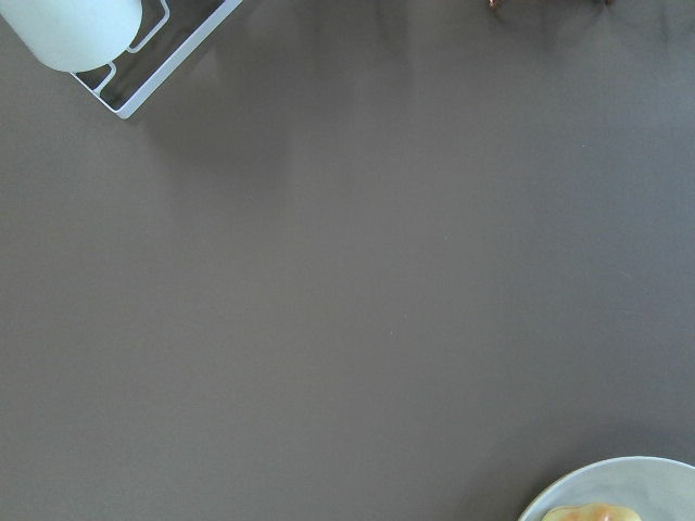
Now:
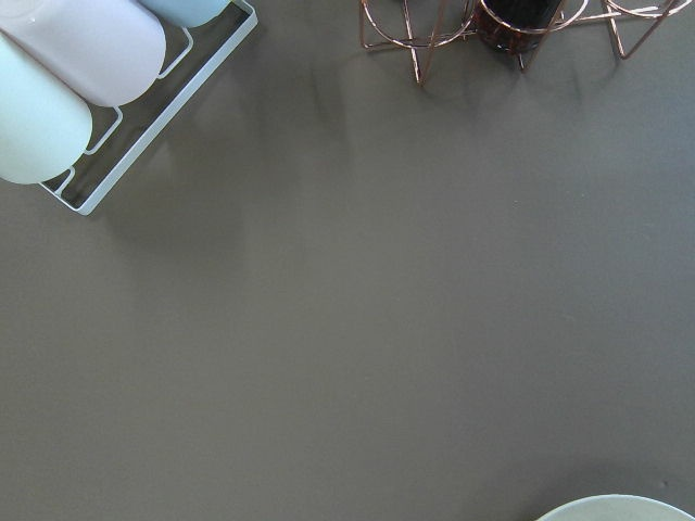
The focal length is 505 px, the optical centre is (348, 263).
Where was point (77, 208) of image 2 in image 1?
[116, 110]
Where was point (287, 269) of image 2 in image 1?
[332, 196]
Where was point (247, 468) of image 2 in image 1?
[275, 393]
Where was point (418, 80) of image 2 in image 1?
[492, 3]
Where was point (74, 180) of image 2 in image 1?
[114, 80]
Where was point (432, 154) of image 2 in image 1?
[499, 86]
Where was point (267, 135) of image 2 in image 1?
[322, 49]
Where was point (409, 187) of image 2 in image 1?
[470, 120]
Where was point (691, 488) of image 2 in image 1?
out of view
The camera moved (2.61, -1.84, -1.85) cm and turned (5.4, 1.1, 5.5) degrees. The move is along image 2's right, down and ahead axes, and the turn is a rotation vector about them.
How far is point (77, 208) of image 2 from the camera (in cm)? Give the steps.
Same point in image 1: (116, 110)
Lens distortion: small
Without the rotation = (116, 110) rotated by (-5.4, -1.1, -5.5) degrees = (98, 182)
Disparity in y = 182 - 208 = -26 px
Pixels from centre = 182 - 263 = -81 px
Depth = (focal length × move down - pixels from centre × move ahead) / disparity = (505 × (-1.84) - (-81) × (-1.85)) / (-26) = (-929.2 - 149.85) / (-26) = -1079.05 / (-26) = 41.5 cm
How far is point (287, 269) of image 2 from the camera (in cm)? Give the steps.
Same point in image 1: (332, 196)
Lens distortion: small
Without the rotation = (332, 196) rotated by (-5.4, -1.1, -5.5) degrees = (318, 246)
Disparity in x = 318 - 287 = 31 px
Pixels from centre = 318 - 348 = -30 px
Depth = (focal length × move right - pixels from centre × move ahead) / disparity = (505 × 2.61 - (-30) × (-1.85)) / 31 = (1318.05 - 55.5) / 31 = 1262.55 / 31 = 40.7 cm
